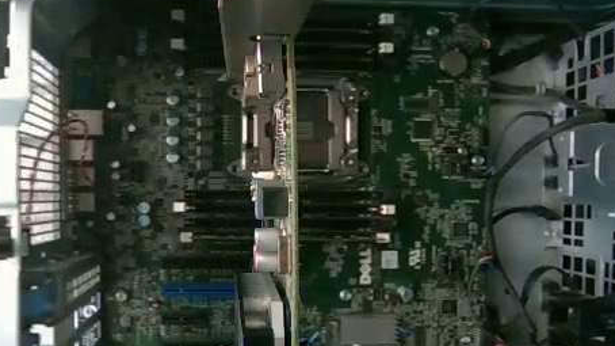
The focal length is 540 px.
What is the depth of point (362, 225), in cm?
39.1
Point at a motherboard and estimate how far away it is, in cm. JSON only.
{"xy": [382, 133], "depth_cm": 39.4}
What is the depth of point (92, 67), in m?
0.383
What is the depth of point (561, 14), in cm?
38.8
